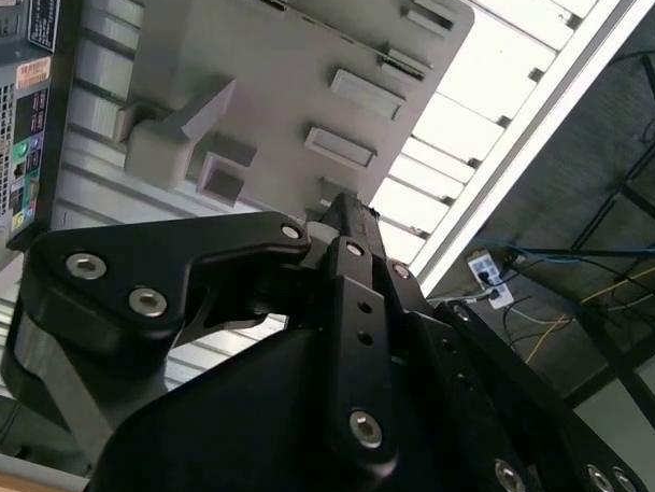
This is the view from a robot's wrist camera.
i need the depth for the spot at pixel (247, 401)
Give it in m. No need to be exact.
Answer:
Depth: 0.07 metres.
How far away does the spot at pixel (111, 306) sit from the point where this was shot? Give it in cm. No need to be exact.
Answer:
The spot at pixel (111, 306) sits about 7 centimetres away.
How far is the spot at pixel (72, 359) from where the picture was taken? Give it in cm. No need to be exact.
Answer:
It's roughly 7 centimetres from the lens.
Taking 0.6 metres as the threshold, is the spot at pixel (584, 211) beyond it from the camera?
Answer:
yes
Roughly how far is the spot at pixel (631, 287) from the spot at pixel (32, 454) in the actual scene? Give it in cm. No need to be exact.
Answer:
Close to 254 centimetres.
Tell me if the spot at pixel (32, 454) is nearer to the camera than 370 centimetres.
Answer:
yes
